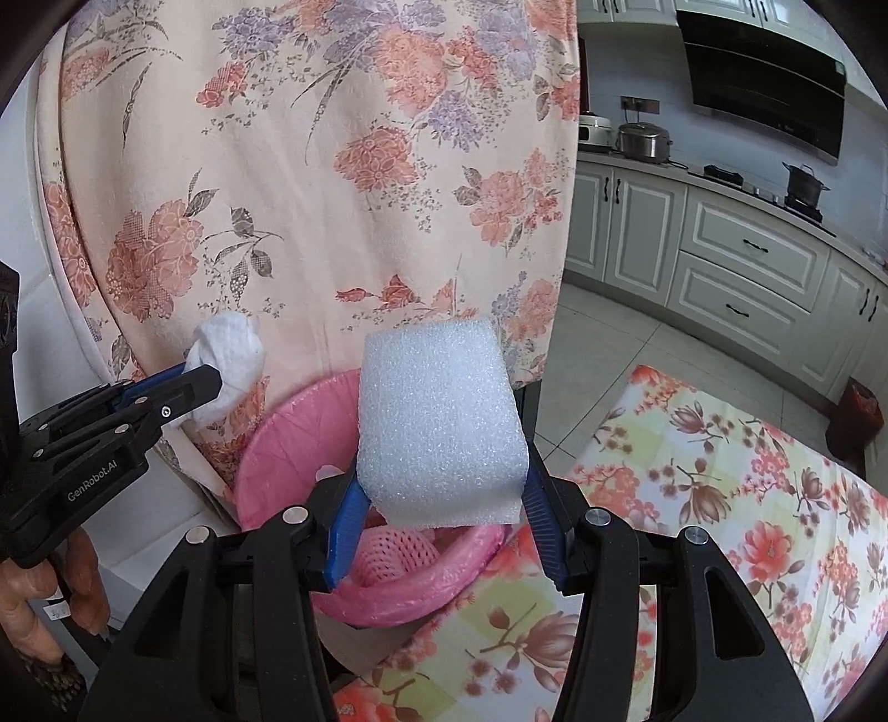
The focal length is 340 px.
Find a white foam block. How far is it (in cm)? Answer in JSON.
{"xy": [442, 447], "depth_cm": 9.9}
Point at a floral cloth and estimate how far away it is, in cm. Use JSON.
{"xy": [673, 457], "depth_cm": 31.0}
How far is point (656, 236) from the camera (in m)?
1.324
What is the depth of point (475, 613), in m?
0.226
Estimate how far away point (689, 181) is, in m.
1.045
